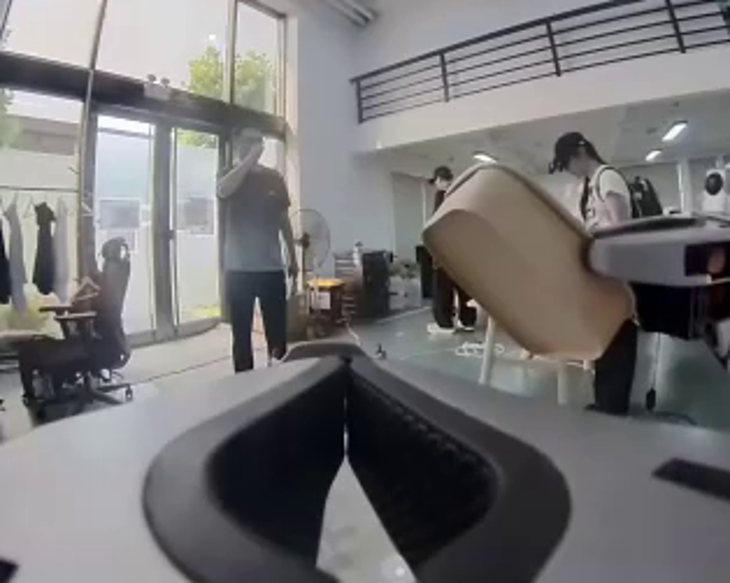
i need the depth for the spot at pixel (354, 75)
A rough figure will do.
489 cm
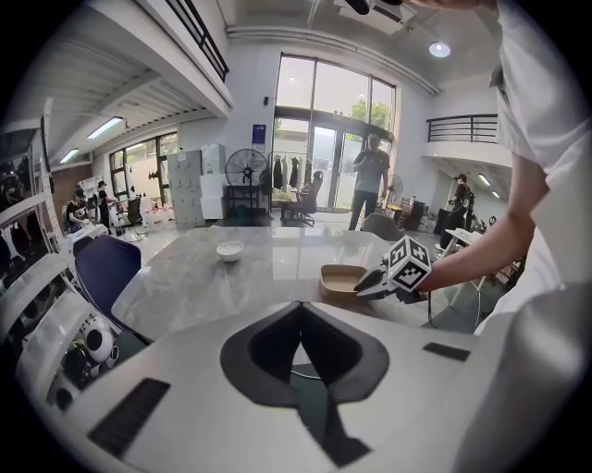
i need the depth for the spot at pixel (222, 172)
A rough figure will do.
284 cm
